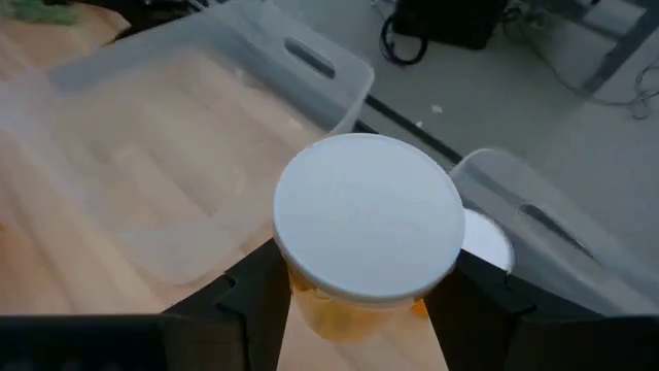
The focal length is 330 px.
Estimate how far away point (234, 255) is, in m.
0.228
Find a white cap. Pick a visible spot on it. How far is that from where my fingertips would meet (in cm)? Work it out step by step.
Where the fingertips would meet: pixel (359, 244), depth ≈ 10.9 cm
White cap: pixel (369, 214), depth ≈ 7.8 cm
Forward = object depth - fingertip depth = 7.8 - 10.9 = -3.1 cm
Right of the fingertips ≈ -0.1 cm
Down from the fingertips ≈ -1.2 cm
Straight-line distance = √(forward² + right² + down²) = √((-3.1)² + (-0.1)² + (-1.2)²) = 3.3 cm
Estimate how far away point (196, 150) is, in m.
0.277
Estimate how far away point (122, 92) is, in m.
0.305
